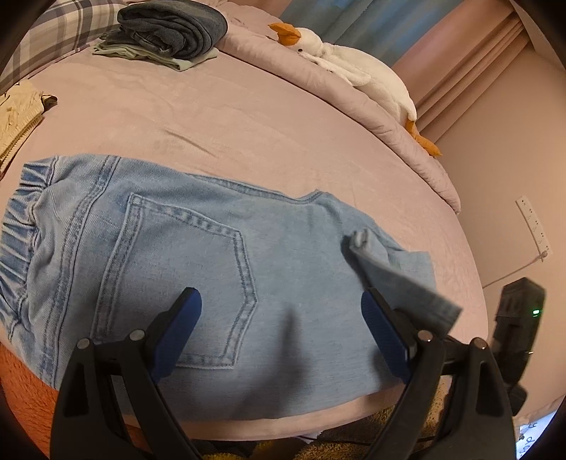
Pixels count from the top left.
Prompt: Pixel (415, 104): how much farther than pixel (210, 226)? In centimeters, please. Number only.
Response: 95.2

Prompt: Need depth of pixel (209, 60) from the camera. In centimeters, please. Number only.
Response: 32.8

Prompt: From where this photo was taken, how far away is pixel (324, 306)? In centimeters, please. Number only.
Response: 16.4

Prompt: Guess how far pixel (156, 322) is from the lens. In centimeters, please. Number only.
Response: 7.3

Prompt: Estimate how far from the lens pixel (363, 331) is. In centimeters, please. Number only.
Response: 16.9

